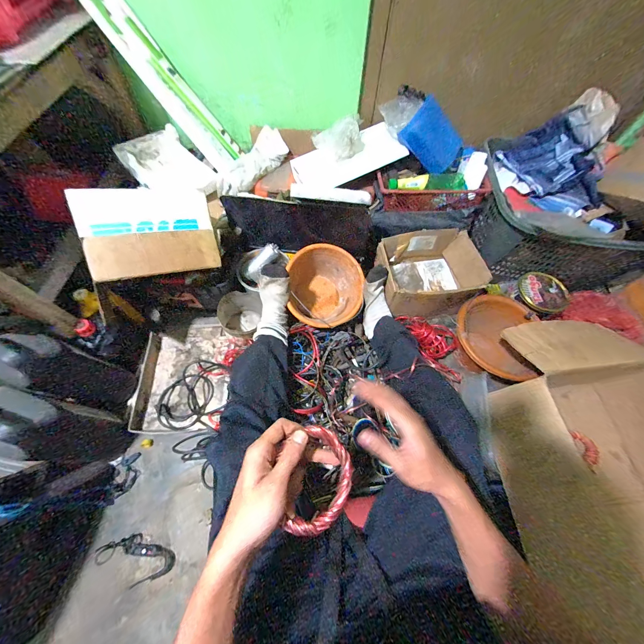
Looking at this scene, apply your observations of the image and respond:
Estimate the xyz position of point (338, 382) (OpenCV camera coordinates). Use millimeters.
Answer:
(45, 165, 738)

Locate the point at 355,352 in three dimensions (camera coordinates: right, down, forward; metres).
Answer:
(0.108, 0.100, 0.884)

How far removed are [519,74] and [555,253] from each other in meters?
0.52

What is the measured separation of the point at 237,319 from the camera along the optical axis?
0.95 metres

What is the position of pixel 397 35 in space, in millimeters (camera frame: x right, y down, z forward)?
(202, -770, 726)

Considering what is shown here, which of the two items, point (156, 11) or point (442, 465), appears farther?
point (156, 11)

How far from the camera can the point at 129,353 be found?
81.8 cm

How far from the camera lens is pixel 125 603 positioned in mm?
620

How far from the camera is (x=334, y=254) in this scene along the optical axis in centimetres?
86.5

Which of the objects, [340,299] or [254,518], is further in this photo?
[340,299]

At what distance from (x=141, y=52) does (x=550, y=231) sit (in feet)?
3.84

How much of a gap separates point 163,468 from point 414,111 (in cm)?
124.2

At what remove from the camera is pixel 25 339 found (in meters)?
0.62

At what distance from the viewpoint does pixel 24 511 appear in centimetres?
57.4

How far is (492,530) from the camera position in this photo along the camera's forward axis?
320mm

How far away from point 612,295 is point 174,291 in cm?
129.3

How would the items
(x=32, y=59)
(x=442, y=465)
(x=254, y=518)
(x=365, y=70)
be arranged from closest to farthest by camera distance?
(x=254, y=518), (x=442, y=465), (x=32, y=59), (x=365, y=70)

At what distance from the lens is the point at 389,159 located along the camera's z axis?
0.83 meters

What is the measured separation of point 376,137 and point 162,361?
0.98 metres

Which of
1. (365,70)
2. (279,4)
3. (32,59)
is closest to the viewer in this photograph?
(32,59)

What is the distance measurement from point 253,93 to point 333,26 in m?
0.28

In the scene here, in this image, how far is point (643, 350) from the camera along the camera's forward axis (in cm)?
74.7

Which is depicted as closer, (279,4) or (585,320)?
(279,4)
